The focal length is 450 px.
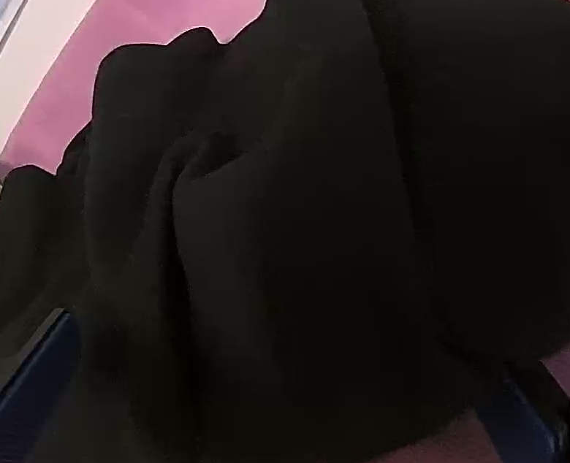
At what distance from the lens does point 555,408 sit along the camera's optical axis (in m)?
0.071

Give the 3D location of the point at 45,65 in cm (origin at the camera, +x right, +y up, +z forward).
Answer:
(-27.9, 18.8, 44.2)

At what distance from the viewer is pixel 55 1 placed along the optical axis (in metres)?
0.386

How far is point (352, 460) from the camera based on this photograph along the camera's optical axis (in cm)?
10.1

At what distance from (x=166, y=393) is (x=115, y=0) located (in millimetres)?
419

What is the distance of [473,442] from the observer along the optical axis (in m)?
0.101

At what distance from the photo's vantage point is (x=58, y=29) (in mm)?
412

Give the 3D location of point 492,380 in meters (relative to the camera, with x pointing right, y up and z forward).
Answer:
(0.045, -0.034, 0.087)

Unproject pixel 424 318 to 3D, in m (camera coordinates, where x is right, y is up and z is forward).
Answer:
(0.029, -0.019, 0.091)

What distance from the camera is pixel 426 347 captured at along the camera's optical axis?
9.1 cm

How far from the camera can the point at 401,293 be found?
0.092 m

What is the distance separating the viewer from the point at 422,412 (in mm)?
92

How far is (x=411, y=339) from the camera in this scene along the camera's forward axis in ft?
0.301

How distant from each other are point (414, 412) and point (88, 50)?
1.548 ft
